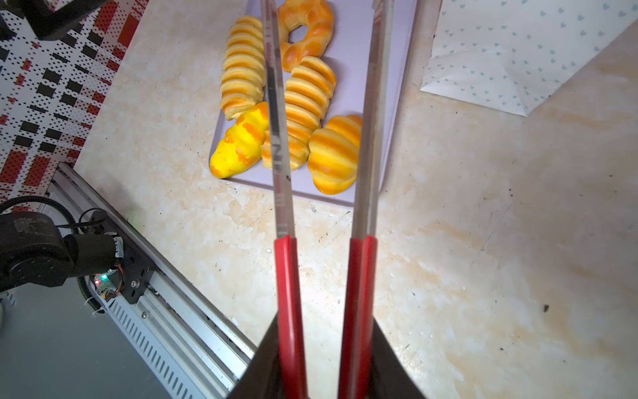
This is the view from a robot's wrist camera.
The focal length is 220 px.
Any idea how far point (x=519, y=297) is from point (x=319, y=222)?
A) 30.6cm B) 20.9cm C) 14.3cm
B) 20.9cm
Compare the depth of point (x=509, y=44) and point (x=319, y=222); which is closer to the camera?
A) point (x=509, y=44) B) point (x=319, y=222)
A) point (x=509, y=44)
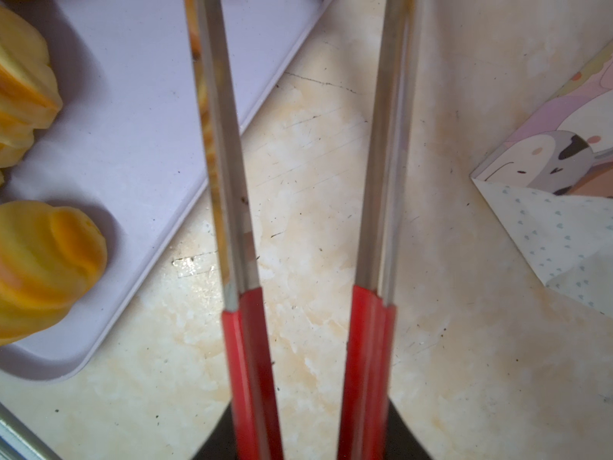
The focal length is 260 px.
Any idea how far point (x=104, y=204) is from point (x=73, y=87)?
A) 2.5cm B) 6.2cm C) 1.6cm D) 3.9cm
B) 6.2cm
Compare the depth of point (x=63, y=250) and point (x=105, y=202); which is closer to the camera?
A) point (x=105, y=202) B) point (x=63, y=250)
B) point (x=63, y=250)
